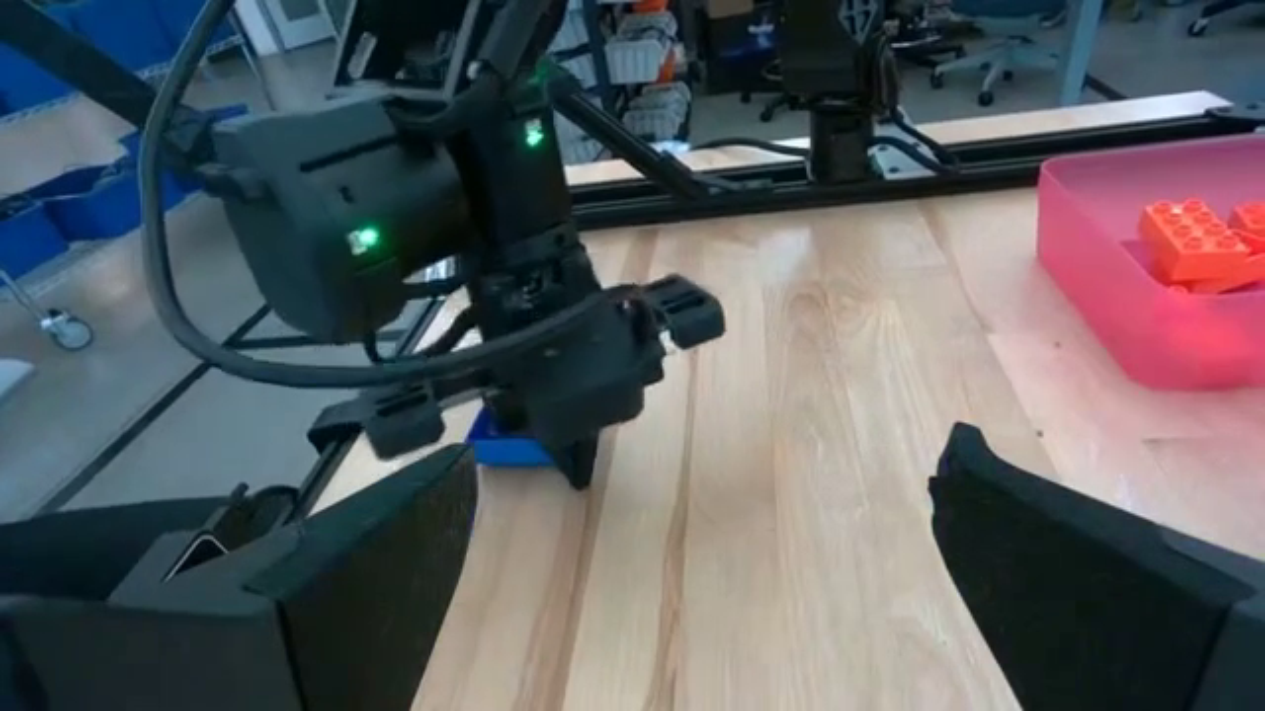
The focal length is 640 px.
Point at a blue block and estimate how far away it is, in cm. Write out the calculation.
Location: (503, 451)
Edge pixels: (471, 429), (531, 467)
Size in the image = sqrt((531 - 471)**2 + (467 - 429)**2) = 71 px
True size ~ 4.2 cm
Distance from the camera = focal length * true size / size in the image = 640 * 4.2 / 71 = 37.9 cm
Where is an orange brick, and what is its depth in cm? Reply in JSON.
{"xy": [1200, 253], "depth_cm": 35.5}
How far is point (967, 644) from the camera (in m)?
0.25
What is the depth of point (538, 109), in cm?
25.1
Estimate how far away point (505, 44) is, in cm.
21.9
